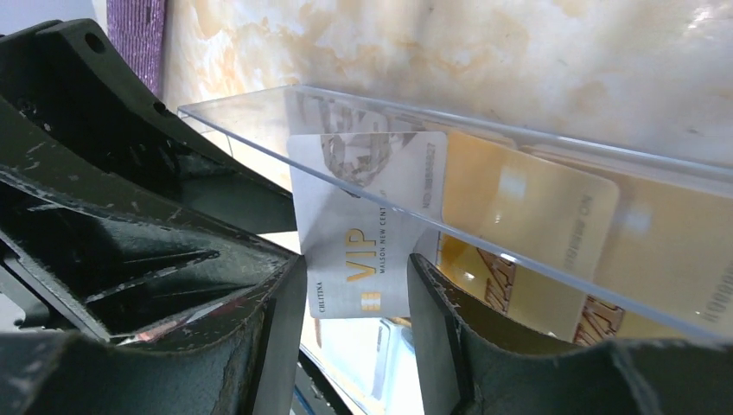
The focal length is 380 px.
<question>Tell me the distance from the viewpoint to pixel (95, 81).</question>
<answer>0.138 m</answer>
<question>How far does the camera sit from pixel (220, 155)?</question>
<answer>0.163 m</answer>
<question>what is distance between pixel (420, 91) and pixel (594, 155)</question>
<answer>0.064 m</answer>
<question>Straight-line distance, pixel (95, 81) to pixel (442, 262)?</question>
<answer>0.149 m</answer>
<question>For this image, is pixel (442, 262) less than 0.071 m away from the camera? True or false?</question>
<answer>false</answer>
